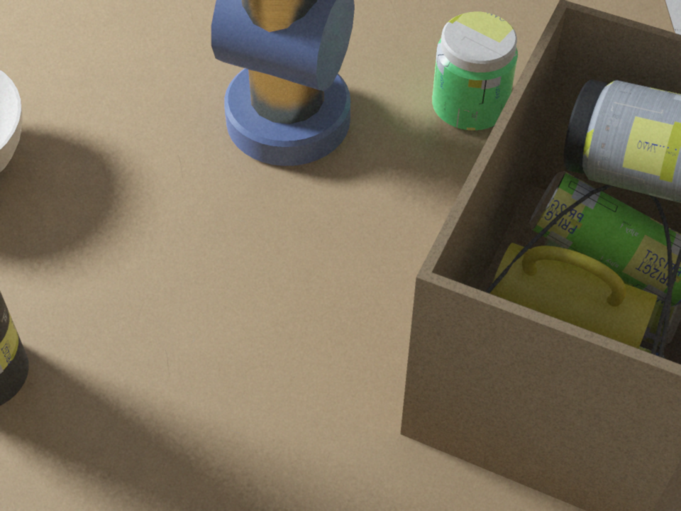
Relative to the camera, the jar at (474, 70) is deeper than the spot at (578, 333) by 13.1 inches.
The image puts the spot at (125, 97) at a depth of 44.9 inches.
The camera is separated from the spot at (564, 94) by 38.0 inches.
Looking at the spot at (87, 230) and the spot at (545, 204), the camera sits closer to the spot at (545, 204).
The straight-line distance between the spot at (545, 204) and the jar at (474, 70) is 8.6 inches.
